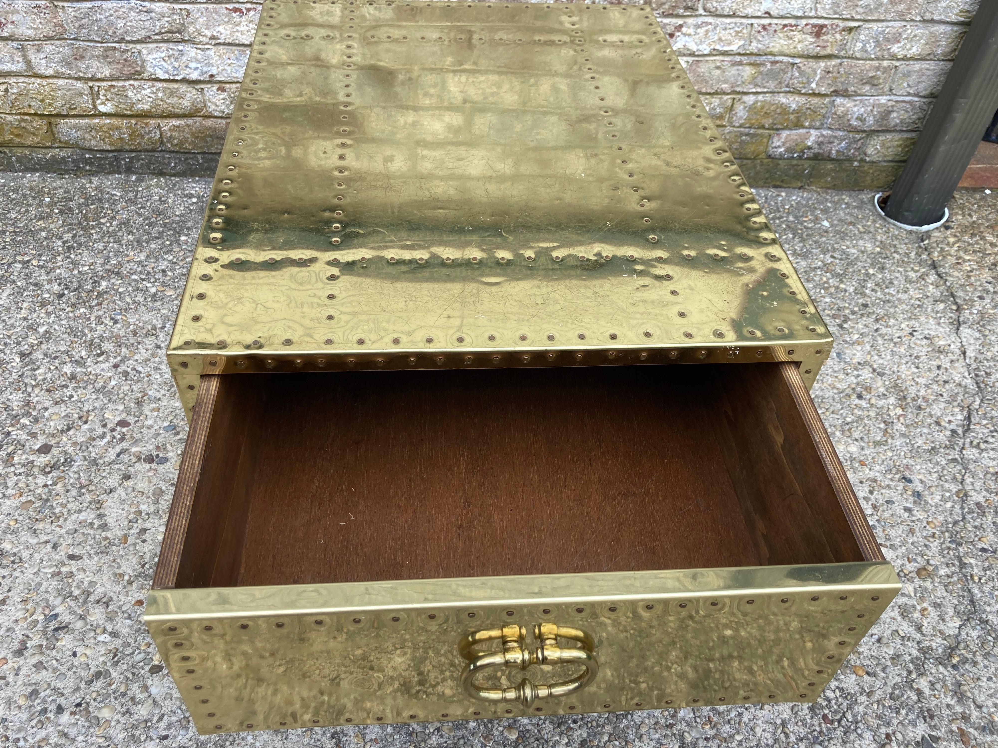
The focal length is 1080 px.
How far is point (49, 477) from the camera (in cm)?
134.5
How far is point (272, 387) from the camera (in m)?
1.210
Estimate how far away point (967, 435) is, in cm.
148.4
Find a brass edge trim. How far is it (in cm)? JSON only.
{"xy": [516, 592], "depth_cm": 79.1}
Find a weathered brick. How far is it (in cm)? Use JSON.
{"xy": [83, 60], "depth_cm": 183.3}
